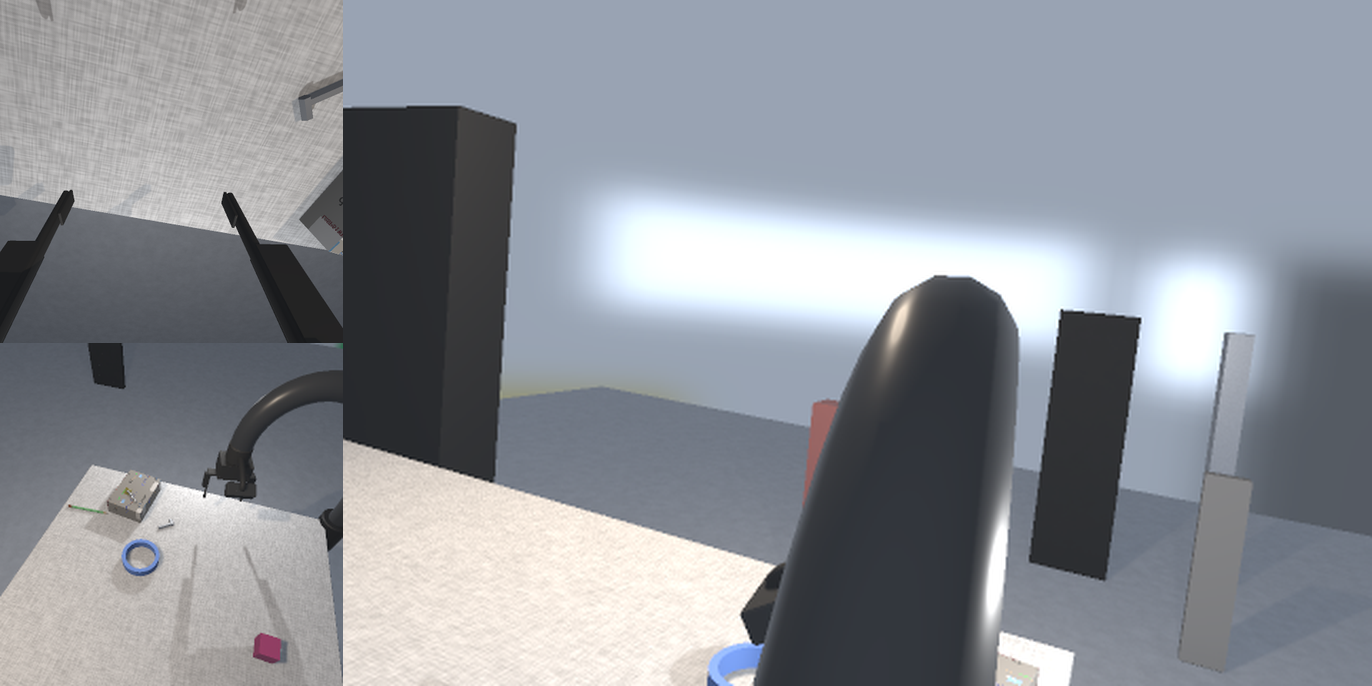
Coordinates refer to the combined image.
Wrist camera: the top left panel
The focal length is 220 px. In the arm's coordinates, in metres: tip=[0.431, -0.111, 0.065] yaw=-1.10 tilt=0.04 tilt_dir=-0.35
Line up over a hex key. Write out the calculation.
Hex key: at (325, 93)
Where the gripper would land: (146, 151)
Error right in the picture ≈ 0.144 m
Error up in the picture ≈ 0.054 m
Picture right, in the arm's axes = (cos(yaw), sin(yaw)) = (cos(-1.10), sin(-1.10)) = (0.454, -0.891)
Picture up, in the arm's axes = (-sin(yaw), cos(yaw)) = (0.891, 0.454)
Move = error right × picture right + error up × picture up = 0.144 × (0.454, -0.891) + 0.054 × (0.891, 0.454) = (0.113, -0.104) m
Goal = tip + move = (0.431, -0.111) + (0.113, -0.104) = (0.544, -0.215) m
Distance to move = √(0.113² + (-0.104)²) = 0.154 m
Lined up already (within 0.02 m)? 0.154 ≥ 0.02, so no
